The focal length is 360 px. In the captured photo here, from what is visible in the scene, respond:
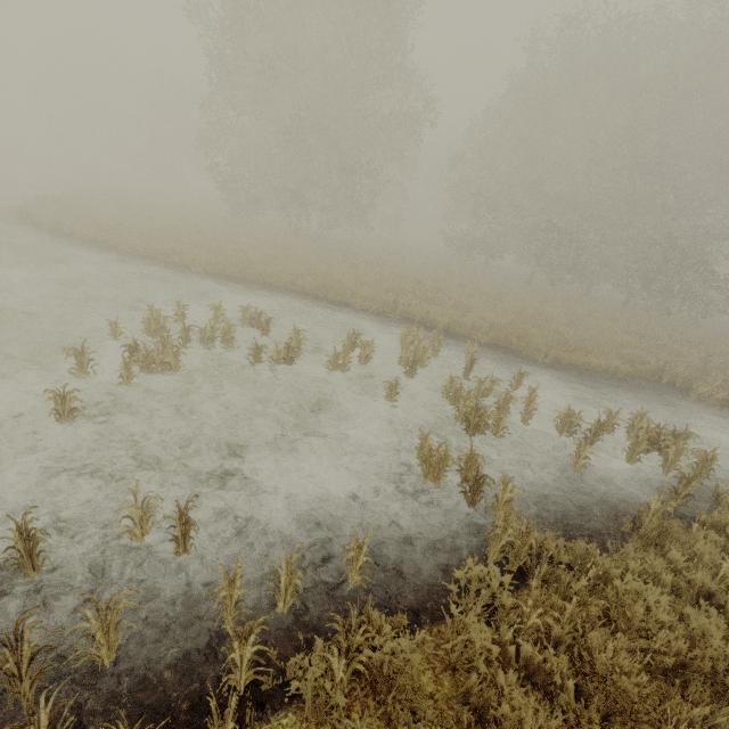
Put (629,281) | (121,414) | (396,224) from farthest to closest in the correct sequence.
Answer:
(396,224), (629,281), (121,414)

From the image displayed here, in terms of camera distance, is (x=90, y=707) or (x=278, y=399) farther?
(x=278, y=399)

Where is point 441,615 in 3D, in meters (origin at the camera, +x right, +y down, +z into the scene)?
(0.81, 2.63, 3.82)

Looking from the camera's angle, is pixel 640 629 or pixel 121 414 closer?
pixel 640 629

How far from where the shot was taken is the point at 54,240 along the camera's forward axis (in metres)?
14.4

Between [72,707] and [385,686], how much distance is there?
2.36 meters

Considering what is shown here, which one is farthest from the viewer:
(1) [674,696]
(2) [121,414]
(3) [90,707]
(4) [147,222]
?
(4) [147,222]

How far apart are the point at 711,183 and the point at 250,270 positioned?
29153 millimetres

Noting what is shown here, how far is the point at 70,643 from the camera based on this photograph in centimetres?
307

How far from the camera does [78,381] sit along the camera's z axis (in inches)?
267

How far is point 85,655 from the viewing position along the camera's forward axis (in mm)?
2795

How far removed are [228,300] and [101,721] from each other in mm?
11006

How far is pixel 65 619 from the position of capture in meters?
3.24

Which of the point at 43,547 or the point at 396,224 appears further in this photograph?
the point at 396,224

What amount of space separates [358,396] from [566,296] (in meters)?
24.8

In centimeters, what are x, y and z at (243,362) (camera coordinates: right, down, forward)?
(-288, -4, 866)

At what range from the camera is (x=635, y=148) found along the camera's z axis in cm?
2011

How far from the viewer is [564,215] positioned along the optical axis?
82.1ft

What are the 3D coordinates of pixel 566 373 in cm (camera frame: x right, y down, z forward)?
(666, 28, 1200)

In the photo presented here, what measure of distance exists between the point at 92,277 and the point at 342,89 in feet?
63.2

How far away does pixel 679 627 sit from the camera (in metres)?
3.86

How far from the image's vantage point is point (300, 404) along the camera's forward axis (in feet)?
24.4
